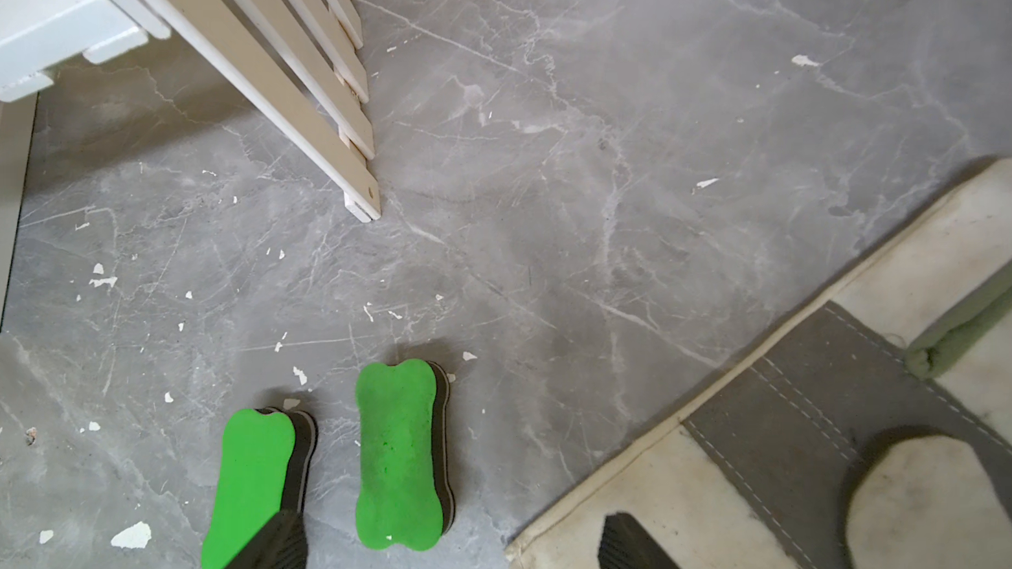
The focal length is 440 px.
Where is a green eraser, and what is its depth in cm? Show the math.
Position in the image: (407, 507)
Endpoints: (360, 455), (446, 455)
Apparent size = 446 - 360 = 86 px
True size ≈ 3.7 cm
Distance = focal length · true size / apparent size = 440 · 3.7 / 86 = 18.9 cm
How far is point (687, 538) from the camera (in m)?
0.164
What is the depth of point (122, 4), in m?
0.112
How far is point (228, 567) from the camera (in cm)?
7.5
